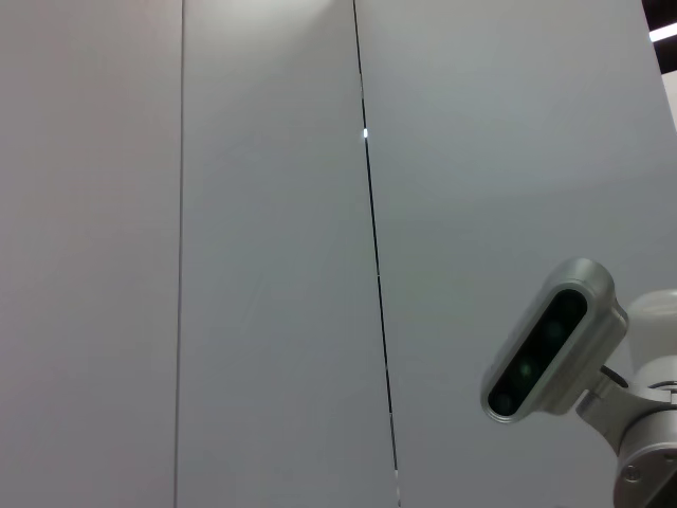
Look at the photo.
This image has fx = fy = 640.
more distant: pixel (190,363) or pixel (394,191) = Pixel (394,191).
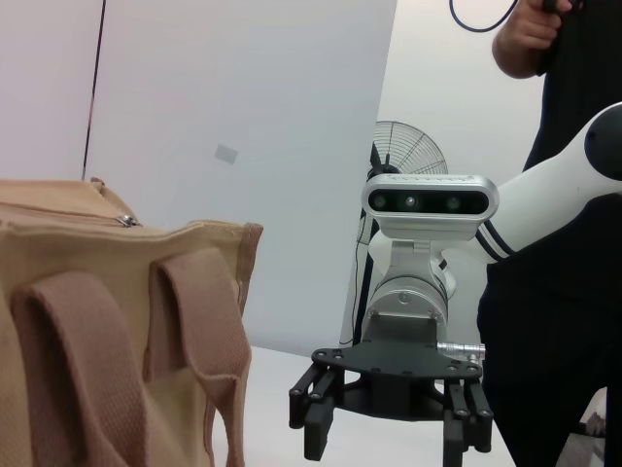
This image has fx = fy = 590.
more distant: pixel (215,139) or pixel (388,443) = Pixel (215,139).
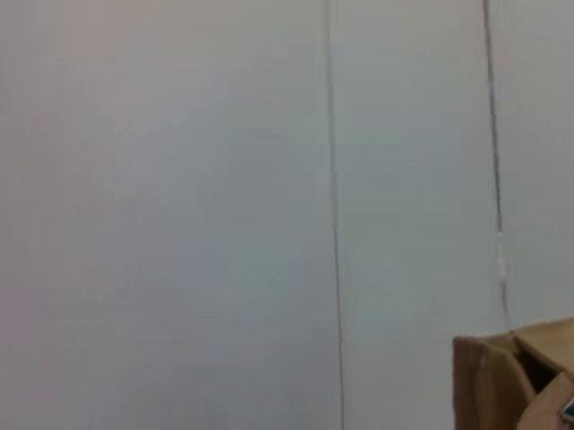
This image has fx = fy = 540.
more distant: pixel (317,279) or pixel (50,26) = Pixel (317,279).
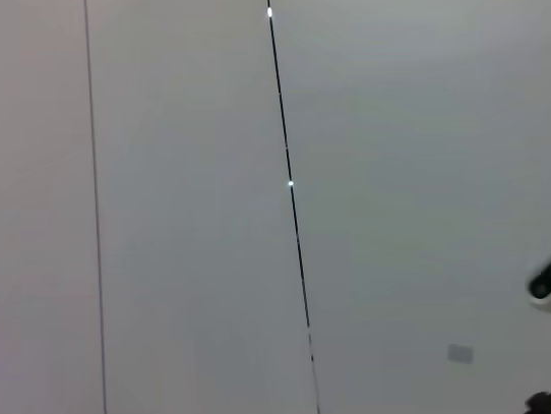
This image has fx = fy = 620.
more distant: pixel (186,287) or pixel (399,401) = Pixel (399,401).
